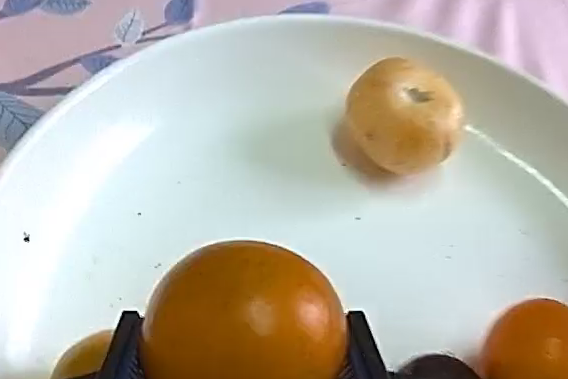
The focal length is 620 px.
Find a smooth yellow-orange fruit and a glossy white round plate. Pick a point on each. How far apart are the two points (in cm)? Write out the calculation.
Smooth yellow-orange fruit: at (244, 341), depth ≈ 9.7 cm
Glossy white round plate: at (10, 281), depth ≈ 16.0 cm
Offset in the image plane ≈ 6.4 cm
Depth offset = 16.0 - 9.7 = 6.3 cm
Straight-line distance = sqrt(offset in the image plane^2 + depth offset^2) = sqrt(6.4^2 + 6.3^2) = 9.0 cm
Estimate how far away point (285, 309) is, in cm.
10.1
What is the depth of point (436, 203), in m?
0.222
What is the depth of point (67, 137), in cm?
18.4
